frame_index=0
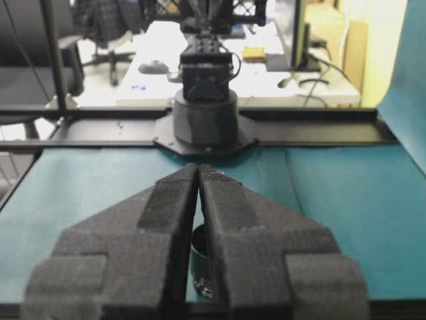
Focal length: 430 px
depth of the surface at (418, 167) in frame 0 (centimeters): 69.2
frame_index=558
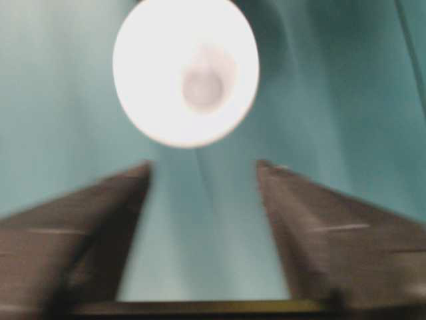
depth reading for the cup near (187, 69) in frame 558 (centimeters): 30.2
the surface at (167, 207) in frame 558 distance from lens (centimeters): 31.5
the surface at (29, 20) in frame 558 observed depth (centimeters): 32.7
